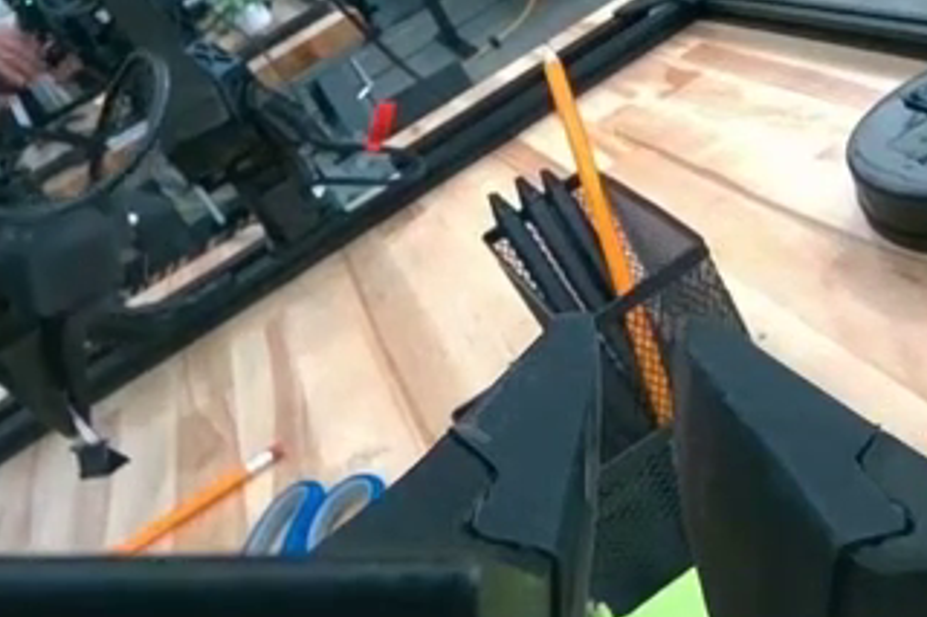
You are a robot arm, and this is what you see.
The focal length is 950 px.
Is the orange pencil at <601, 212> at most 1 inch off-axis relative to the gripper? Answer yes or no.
No
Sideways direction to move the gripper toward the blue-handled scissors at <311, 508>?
left
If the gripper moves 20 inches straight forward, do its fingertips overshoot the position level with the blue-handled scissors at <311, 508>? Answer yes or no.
Yes
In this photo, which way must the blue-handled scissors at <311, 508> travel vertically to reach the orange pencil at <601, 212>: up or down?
up
